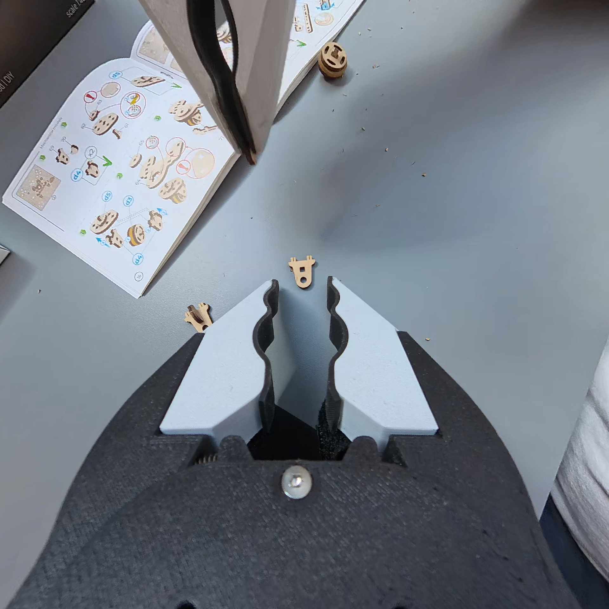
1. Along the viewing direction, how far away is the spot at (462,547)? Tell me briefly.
The spot at (462,547) sits 0.042 meters from the camera.
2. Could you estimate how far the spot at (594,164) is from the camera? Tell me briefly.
In camera coordinates, the spot at (594,164) has a depth of 0.161 meters.
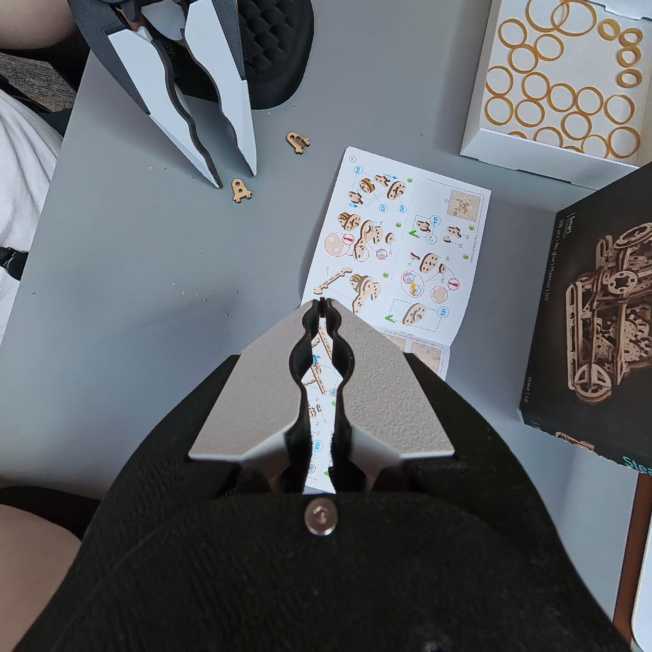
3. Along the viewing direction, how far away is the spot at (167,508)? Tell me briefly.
The spot at (167,508) sits 0.055 meters from the camera.
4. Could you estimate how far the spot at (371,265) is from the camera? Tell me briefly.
In camera coordinates, the spot at (371,265) has a depth of 0.240 meters.
